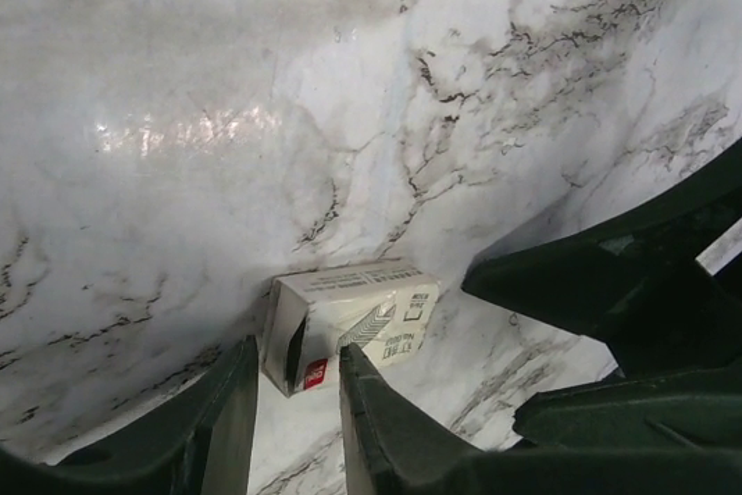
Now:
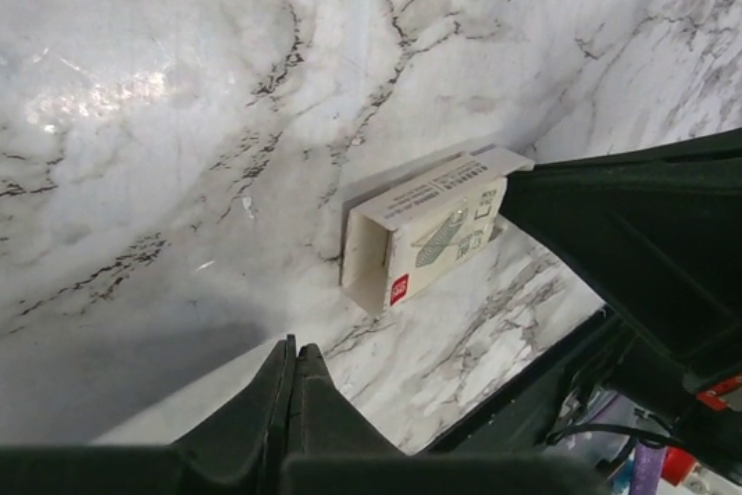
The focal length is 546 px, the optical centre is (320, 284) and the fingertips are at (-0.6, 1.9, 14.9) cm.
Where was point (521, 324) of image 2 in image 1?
[513, 404]
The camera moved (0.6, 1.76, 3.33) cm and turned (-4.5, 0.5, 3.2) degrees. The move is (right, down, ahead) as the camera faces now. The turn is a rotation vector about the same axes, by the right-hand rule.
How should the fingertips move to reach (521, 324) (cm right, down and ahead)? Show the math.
In image 1: (513, 404)
Lens distortion: small
Without the rotation = (513, 404) rotated by (4.5, -0.5, -3.2) degrees = (510, 349)
Disparity in y = 349 - 324 = 25 px
Pixels from centre = 349 - 284 = 65 px
Depth = (focal length * move down - pixels from centre * move ahead) / disparity = (546 * 1.76 - 65 * 3.33) / 25 = (960.96 - 216.45) / 25 = 744.51 / 25 = 29.8 cm
Right of the camera = (x - centre x) * depth / focal length = (521 - 320) * 29.8 / 546 = 11.0 cm
Down from the camera = (y - centre y) * depth / focal length = (324 - 284) * 29.8 / 546 = 2.2 cm
From the fingertips = (right, down, depth) - fingertips = (11.0, 2.2, 29.8) - (-0.6, 1.9, 14.9) = (11.6, 0.3, 14.9) cm
Is that point where the fingertips would close? no
